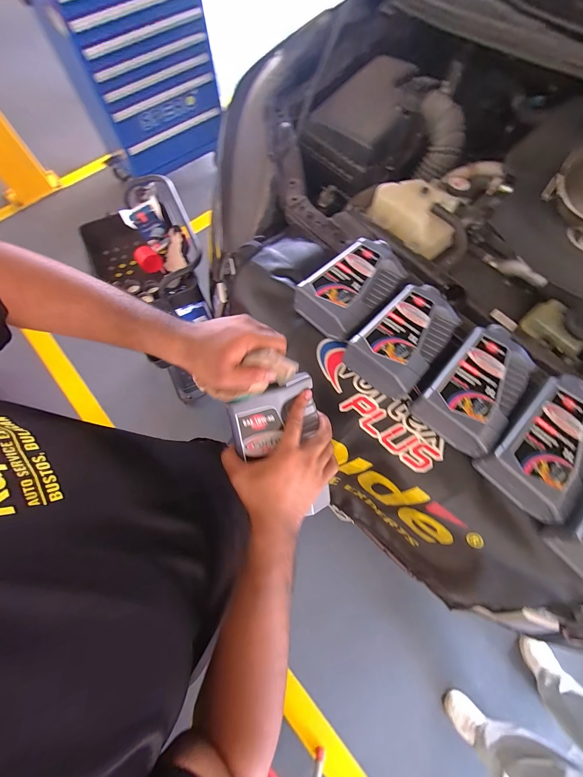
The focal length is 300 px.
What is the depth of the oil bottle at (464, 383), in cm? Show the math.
Edges: (519, 345), (442, 438)
Actual size ~ 19.4 cm
Size in the image = sqrt((519 - 442)**2 + (438 - 345)**2) = 121 px
Depth = focal length * actual size / size in the image = 300 * 19.4 / 121 = 48.1 cm
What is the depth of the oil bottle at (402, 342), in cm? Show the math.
Edges: (439, 292), (367, 383)
Actual size ~ 19.7 cm
Size in the image = sqrt((439 - 367)**2 + (383 - 292)**2) = 116 px
Depth = focal length * actual size / size in the image = 300 * 19.7 / 116 = 50.9 cm
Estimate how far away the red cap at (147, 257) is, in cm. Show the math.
Edges: (137, 247), (161, 271)
Actual size ~ 11.0 cm
Size in the image = sqrt((161 - 137)**2 + (271 - 247)**2) = 34 px
Depth = focal length * actual size / size in the image = 300 * 11.0 / 34 = 97.1 cm
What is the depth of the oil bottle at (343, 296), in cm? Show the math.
Edges: (309, 324), (388, 247)
Actual size ~ 20.0 cm
Size in the image = sqrt((388 - 309)**2 + (324 - 247)**2) = 110 px
Depth = focal length * actual size / size in the image = 300 * 20.0 / 110 = 54.5 cm
